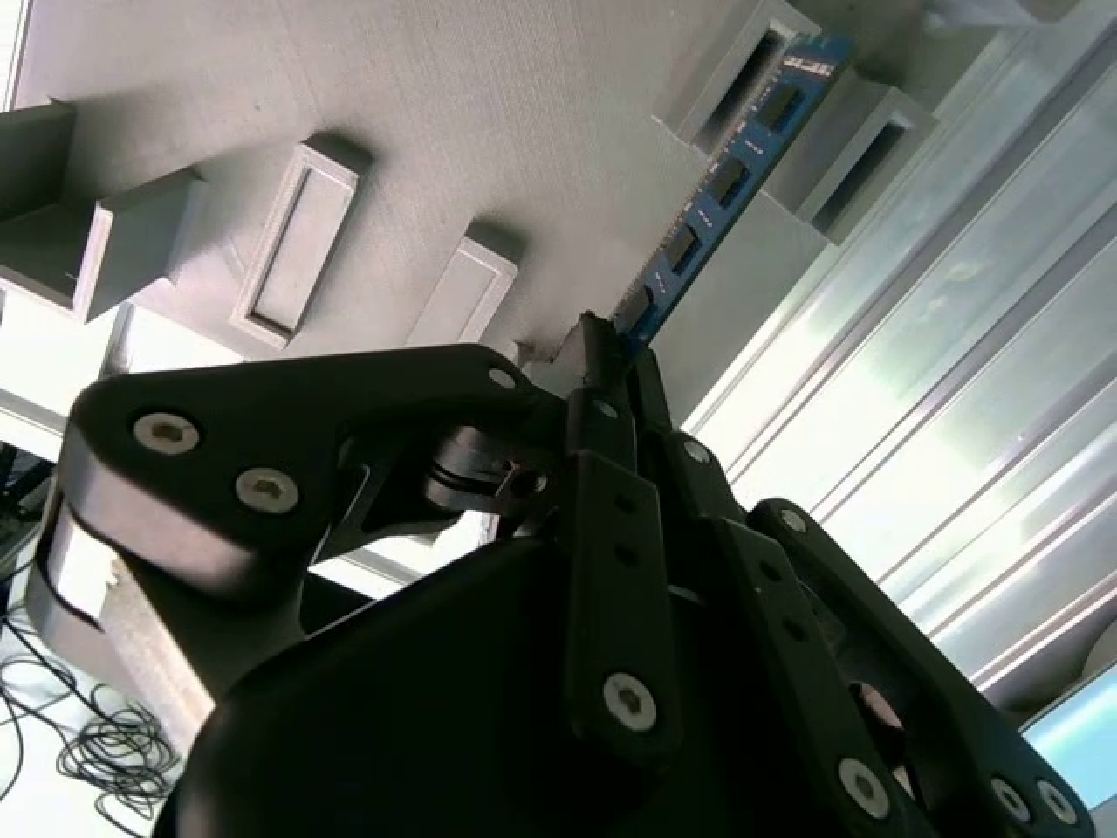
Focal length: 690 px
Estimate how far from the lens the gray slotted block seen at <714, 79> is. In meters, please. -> about 0.155 meters
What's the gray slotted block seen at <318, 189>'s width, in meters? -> about 0.018 meters
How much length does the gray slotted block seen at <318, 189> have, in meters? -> about 0.060 meters
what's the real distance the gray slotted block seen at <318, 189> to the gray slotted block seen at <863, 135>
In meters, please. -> about 0.135 meters
